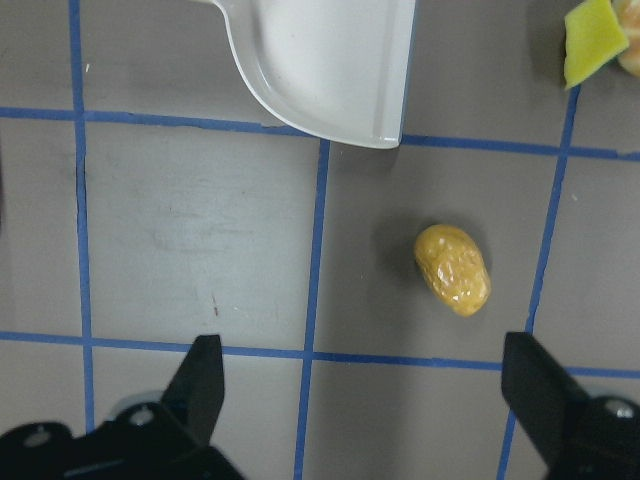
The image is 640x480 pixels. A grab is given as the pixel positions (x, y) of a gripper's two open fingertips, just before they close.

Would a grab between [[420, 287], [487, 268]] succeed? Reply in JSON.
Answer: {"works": true}

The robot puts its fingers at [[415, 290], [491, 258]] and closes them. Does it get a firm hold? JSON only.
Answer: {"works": true}

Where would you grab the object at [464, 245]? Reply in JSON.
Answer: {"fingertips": [[413, 281], [486, 251]]}

